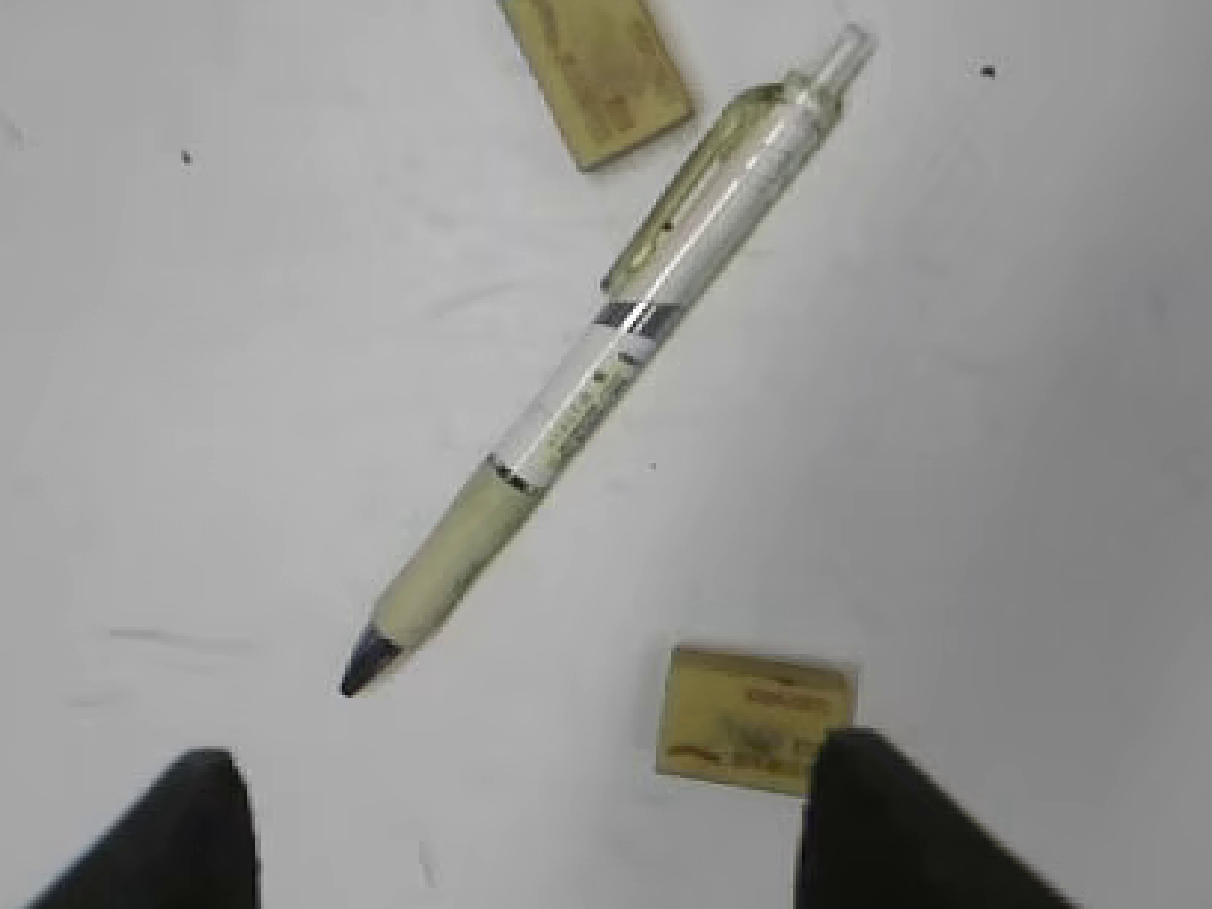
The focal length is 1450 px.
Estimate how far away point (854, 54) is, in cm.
23.9
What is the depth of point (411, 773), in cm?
27.8
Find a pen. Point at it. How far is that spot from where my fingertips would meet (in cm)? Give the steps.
Where the fingertips would meet: at (529, 853), depth ~ 12.1 cm
Pen: at (770, 129), depth ~ 24.2 cm
Forward = object depth - fingertip depth = 24.2 - 12.1 = 12.1 cm
Right of the fingertips ~ 3.9 cm
Down from the fingertips ~ -9.5 cm
Total distance = sqrt(forward**2 + right**2 + down**2) = sqrt(12.1**2 + 3.9**2 + (-9.5)**2) = 15.9 cm
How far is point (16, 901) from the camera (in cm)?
29.6
